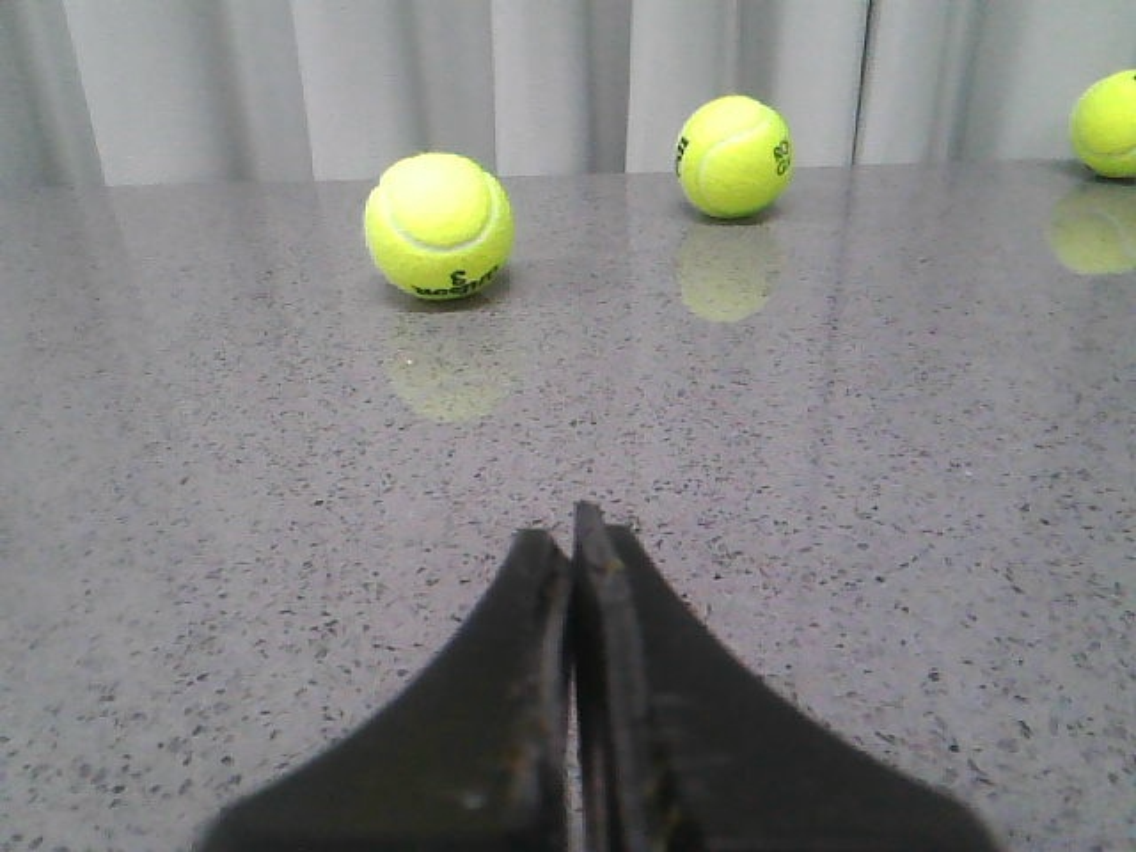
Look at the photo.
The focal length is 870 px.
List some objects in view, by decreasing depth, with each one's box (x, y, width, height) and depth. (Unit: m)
yellow tennis ball: [674, 94, 119, 124], 0.475 m
yellow tennis ball: [364, 153, 151, 147], 0.376 m

